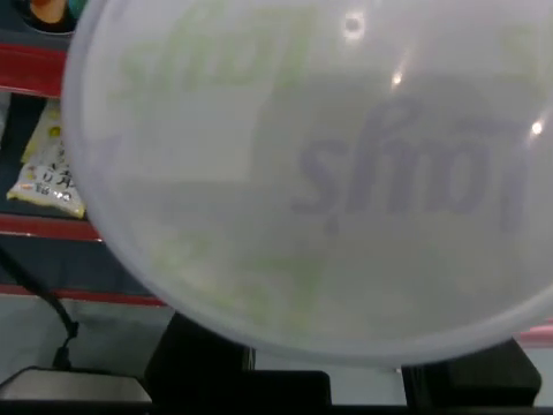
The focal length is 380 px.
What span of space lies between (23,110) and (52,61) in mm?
543

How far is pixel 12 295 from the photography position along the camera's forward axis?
1.04 meters

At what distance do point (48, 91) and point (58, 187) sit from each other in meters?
0.40

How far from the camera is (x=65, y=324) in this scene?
1.04 metres

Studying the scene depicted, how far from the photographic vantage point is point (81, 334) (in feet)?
3.46

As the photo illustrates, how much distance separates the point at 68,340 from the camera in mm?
1044

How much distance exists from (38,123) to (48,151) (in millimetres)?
65

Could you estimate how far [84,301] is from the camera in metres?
1.07

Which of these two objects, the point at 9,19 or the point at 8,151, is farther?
the point at 8,151

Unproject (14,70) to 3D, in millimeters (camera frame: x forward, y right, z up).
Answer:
(310, -212, 110)

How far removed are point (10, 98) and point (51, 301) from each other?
1.779 ft

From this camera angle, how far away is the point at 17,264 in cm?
101.7

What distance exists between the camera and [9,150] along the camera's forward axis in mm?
710

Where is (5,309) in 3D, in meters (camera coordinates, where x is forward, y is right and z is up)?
(1.034, -0.730, -0.275)

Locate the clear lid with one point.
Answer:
(360,173)

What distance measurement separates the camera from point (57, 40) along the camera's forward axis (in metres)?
0.30
